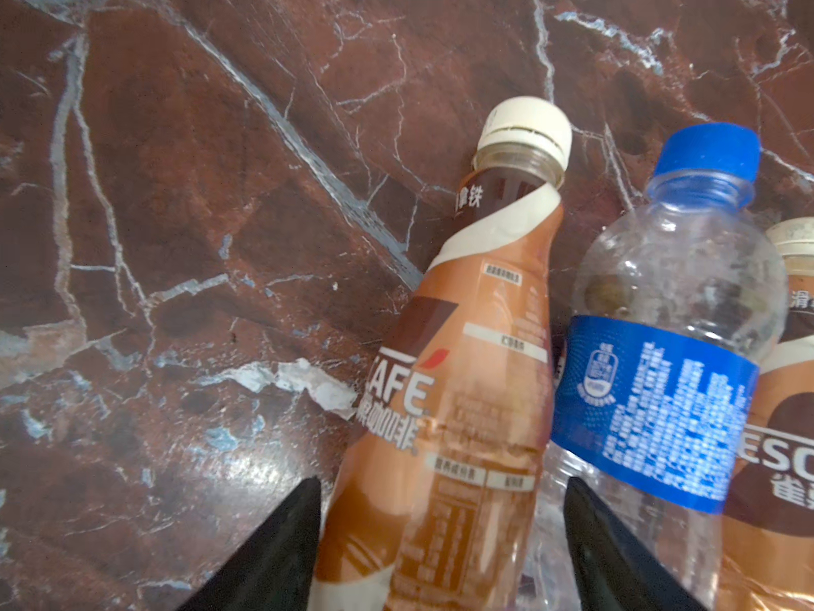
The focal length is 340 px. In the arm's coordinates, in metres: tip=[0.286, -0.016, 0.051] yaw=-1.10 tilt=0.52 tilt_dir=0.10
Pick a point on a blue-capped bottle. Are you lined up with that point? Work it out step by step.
Blue-capped bottle: at (682, 294)
Spot straight below the gripper: (438, 502)
Error right in the image ≈ 0.070 m
Error up in the image ≈ 0.053 m
Image right, in the arm's axes = (cos(yaw), sin(yaw)) = (cos(-1.10), sin(-1.10)) = (0.454, -0.891)
Image up, in the arm's axes = (-sin(yaw), cos(yaw)) = (0.891, 0.454)
Move = error right × image right + error up × image up = 0.070 × (0.454, -0.891) + 0.053 × (0.891, 0.454) = (0.079, -0.038) m
Goal = tip + move = (0.286, -0.016) + (0.079, -0.038) = (0.365, -0.054) m
Distance to move = √(0.079² + (-0.038)²) = 0.088 m
Lined up (within 0.02 m)? 0.088 ≥ 0.02, so no
